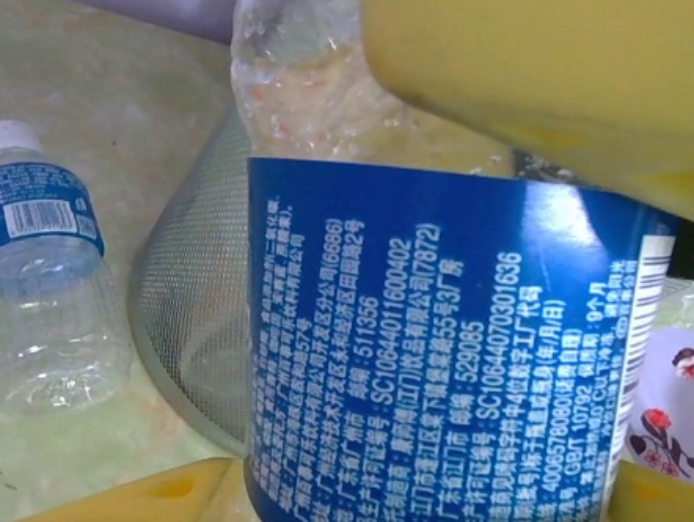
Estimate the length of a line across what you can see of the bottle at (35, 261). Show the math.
True span ≈ 16.0 cm
Endpoints: (3, 121), (70, 406)
Span in the image = sqrt((70 - 3)^2 + (406 - 121)^2) = 293 px
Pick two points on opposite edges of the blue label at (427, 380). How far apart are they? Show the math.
True span ≈ 4.2 cm
Endpoints: (254, 363), (630, 400)
Span in the image = sqrt((630 - 254)^2 + (400 - 363)^2) = 378 px
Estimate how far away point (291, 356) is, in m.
0.065
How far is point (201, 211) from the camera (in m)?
0.317
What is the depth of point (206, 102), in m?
0.541
